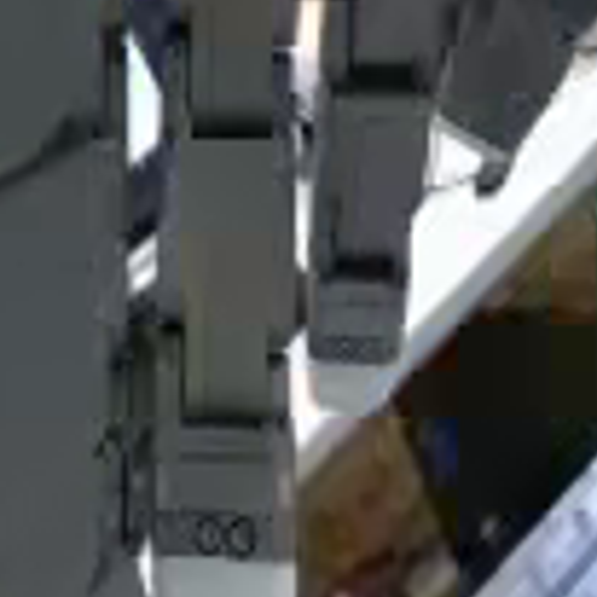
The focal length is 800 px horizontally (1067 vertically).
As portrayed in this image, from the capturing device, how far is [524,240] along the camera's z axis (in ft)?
2.222

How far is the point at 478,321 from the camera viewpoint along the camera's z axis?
1139mm

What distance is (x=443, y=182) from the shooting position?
0.806 meters

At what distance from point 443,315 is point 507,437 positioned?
40.4cm

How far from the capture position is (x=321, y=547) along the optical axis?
1729 mm

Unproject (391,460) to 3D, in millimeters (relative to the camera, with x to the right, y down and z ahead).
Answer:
(204, 277, 1837)

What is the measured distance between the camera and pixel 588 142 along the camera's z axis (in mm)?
710

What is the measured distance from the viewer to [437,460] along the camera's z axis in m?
1.158

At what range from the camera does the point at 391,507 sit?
67.90 inches

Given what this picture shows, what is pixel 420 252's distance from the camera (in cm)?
72.5

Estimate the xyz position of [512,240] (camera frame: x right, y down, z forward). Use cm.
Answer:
(17.0, -3.5, 67.1)

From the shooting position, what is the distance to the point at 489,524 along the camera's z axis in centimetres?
110.1

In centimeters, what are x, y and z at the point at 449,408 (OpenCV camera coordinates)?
(19.1, 10.8, 105.9)
